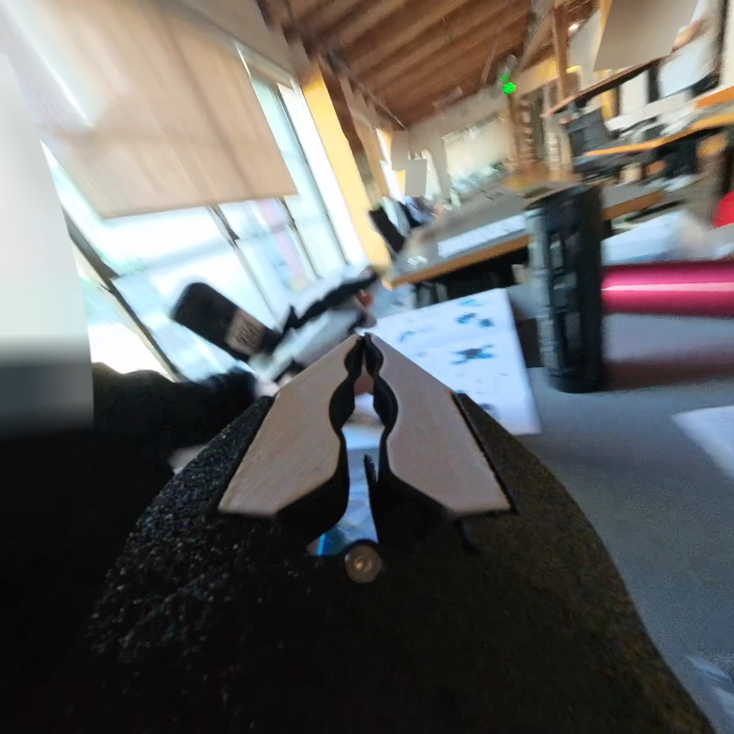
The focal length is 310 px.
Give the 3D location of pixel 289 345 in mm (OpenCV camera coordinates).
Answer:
(-59, -17, 237)

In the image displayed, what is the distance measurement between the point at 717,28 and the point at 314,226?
446.3 cm

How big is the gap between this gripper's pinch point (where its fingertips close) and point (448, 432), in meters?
0.081

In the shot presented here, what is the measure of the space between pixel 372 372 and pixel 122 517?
33.6cm

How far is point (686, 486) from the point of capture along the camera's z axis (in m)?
0.203

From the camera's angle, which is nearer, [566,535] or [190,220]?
[566,535]

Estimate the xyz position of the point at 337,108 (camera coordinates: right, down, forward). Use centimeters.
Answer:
(-39.8, -347.7, 414.0)

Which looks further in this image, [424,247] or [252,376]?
[424,247]

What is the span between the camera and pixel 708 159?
348.7 cm

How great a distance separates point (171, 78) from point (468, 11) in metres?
5.373

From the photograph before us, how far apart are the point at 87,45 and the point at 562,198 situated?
2.671 meters

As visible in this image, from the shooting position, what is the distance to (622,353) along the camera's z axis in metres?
0.331

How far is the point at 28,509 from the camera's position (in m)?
0.253

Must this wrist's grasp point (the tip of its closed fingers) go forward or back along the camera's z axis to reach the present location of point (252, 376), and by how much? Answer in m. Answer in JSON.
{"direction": "forward", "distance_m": 0.352}

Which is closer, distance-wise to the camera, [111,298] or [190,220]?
[111,298]

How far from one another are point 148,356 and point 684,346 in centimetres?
225.3

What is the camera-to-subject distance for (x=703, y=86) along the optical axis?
264.6 centimetres

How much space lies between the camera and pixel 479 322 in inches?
19.22

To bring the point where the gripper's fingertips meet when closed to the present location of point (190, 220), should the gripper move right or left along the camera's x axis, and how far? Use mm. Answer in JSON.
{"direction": "left", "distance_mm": 1316}

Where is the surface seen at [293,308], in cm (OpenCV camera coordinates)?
(-6.6, -5.2, 27.7)

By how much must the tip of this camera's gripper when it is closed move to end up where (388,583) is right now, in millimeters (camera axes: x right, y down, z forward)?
(4, 50, -103)

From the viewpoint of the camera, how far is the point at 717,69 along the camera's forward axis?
11.333ft

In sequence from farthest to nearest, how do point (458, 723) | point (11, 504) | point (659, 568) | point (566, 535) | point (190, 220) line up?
1. point (190, 220)
2. point (11, 504)
3. point (659, 568)
4. point (566, 535)
5. point (458, 723)

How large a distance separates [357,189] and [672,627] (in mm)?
5024

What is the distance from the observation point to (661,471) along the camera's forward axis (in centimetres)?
21.6

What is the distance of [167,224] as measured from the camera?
2108mm

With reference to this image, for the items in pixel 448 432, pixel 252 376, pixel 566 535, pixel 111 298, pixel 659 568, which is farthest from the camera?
pixel 111 298
